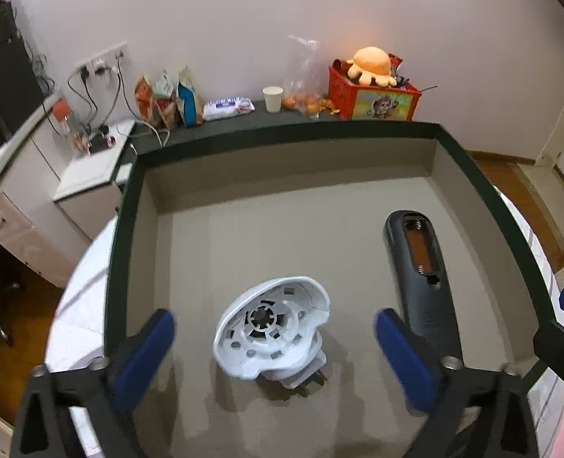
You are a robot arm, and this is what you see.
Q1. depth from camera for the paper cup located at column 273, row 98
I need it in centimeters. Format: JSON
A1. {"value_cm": 83.3}

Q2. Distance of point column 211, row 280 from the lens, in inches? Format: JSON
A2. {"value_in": 6.5}

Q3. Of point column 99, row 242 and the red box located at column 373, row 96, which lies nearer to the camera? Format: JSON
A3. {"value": "point column 99, row 242"}

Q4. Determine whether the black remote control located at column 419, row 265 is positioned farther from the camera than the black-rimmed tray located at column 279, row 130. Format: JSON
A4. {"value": false}

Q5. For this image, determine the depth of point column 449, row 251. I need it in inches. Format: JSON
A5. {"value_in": 7.0}

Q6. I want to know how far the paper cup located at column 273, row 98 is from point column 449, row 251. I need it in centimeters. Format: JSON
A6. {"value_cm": 84.5}

